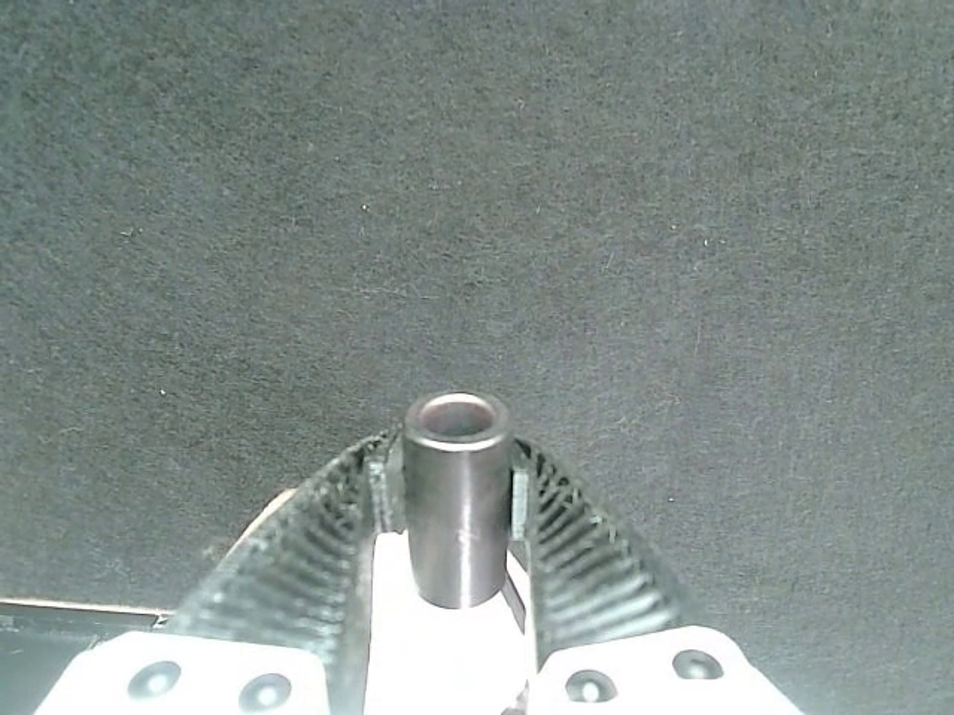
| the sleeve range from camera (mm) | 119 |
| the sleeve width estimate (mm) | 19 |
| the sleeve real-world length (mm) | 41 |
